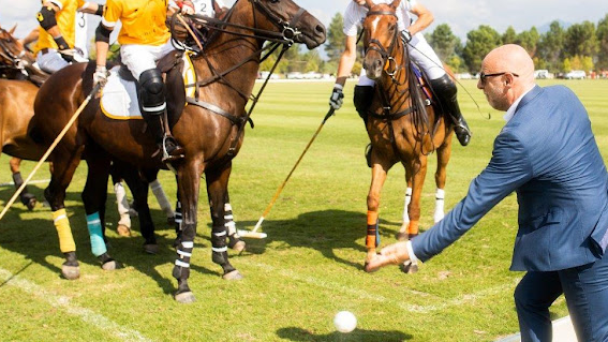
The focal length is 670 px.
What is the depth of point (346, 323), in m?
4.664
